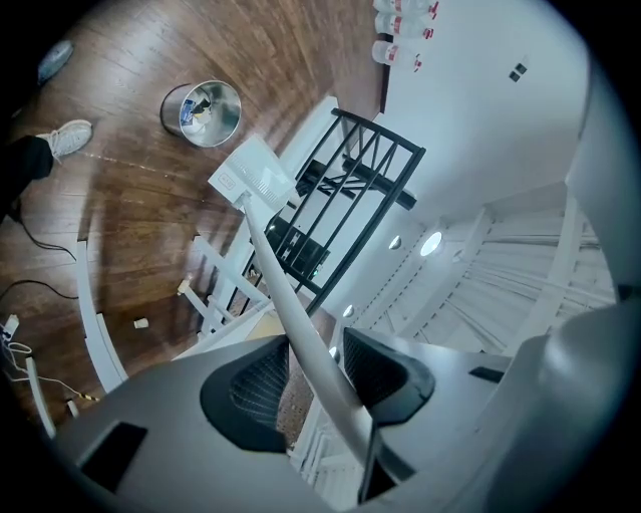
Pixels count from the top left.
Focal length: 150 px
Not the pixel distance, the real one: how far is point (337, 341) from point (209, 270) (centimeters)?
467.0 cm

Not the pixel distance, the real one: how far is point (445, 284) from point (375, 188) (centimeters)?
208.9 cm

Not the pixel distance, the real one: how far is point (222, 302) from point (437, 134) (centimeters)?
361.3 cm

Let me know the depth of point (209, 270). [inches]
44.4 in

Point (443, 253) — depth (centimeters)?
307.7 cm

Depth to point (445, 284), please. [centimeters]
222.6 cm

